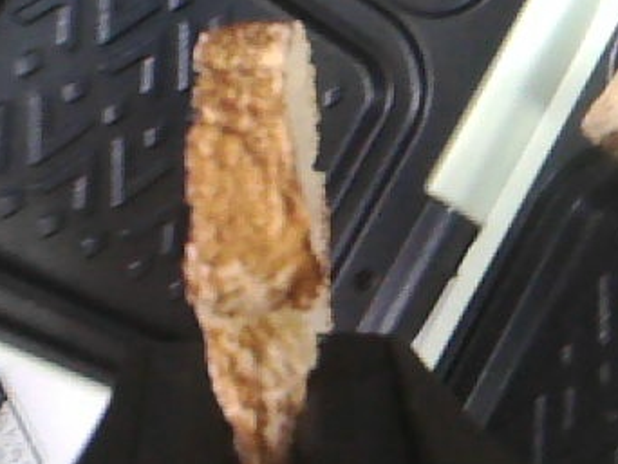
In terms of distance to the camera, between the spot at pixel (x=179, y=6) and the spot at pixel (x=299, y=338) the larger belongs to the spot at pixel (x=179, y=6).
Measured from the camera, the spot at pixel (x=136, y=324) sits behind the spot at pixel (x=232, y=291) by 136 mm.
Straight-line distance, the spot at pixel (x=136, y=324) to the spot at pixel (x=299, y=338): 140 mm.
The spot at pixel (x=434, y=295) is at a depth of 265 mm.
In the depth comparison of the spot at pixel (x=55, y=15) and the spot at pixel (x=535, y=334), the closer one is the spot at pixel (x=55, y=15).
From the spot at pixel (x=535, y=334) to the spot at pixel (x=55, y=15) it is 150 mm.
